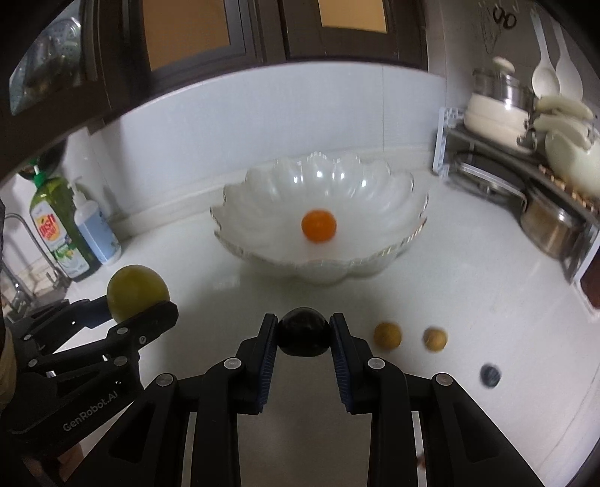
The camera's distance to the surface at (138, 262) is greater than its distance to the surface at (228, 78) by 5.1 cm.
Relative to the camera, the table at (469, 285) sits at a depth of 23.3 cm.
The camera is separated from the bowl at (263, 195) by 37.0 cm.
Relative to the camera, the surface at (331, 227) sits at a depth of 29.1 cm.
Measured point to point, the table at (469, 285) and the surface at (228, 78) are 47.6 cm apart.
